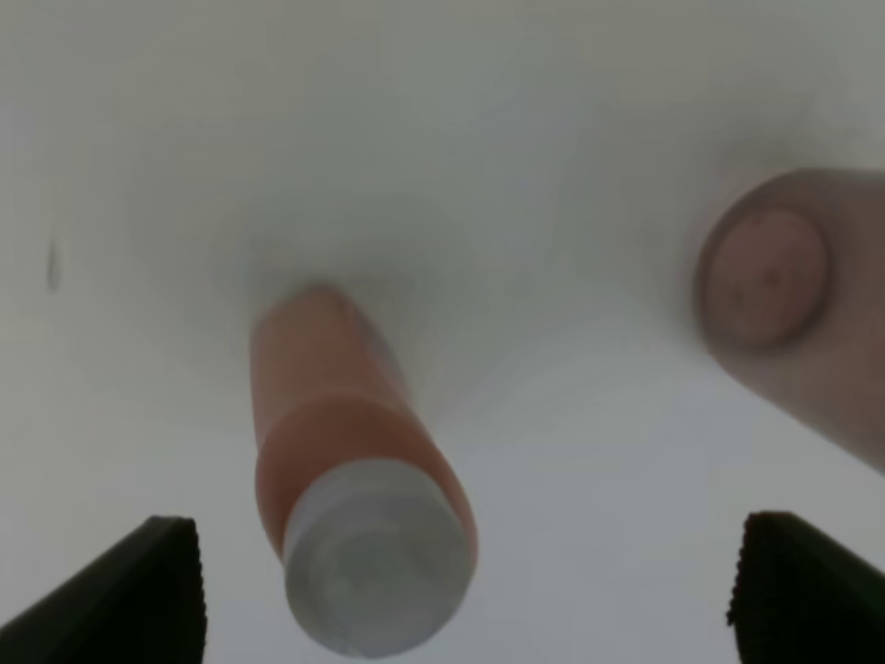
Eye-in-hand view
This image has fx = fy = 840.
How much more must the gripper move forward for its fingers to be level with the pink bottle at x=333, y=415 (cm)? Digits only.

2.0

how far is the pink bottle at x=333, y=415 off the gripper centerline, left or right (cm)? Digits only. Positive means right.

-2.3

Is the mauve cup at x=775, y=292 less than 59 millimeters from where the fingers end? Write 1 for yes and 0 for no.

0

